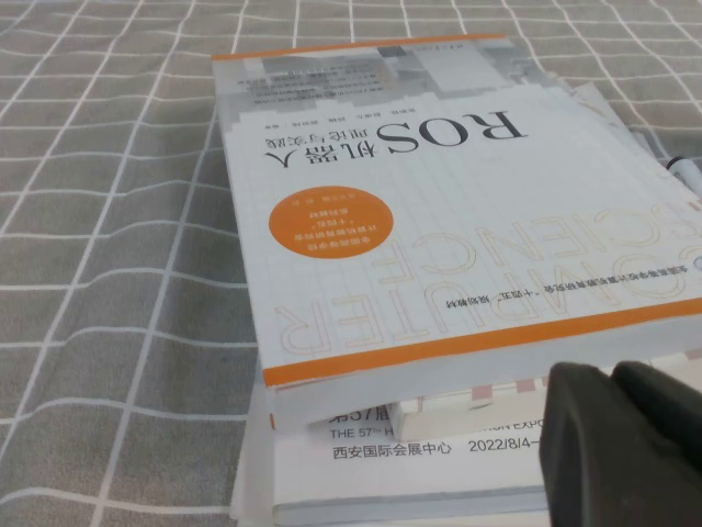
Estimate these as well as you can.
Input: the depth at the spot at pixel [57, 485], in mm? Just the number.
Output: 237
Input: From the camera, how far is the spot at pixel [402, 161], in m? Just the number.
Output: 0.31
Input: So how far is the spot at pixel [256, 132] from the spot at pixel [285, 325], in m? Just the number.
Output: 0.14
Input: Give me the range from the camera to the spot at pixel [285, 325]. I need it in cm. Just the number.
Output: 23
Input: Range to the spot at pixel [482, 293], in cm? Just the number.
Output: 24
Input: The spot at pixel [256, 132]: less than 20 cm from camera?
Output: No
